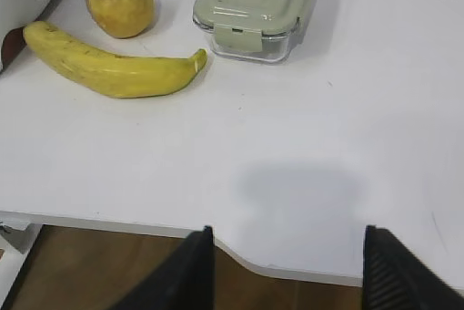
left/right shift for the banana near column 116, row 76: Left by 0.149 m.
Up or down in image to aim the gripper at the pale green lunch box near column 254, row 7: Up.
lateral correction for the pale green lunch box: Left.
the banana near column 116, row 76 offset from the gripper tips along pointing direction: 0.311 m.
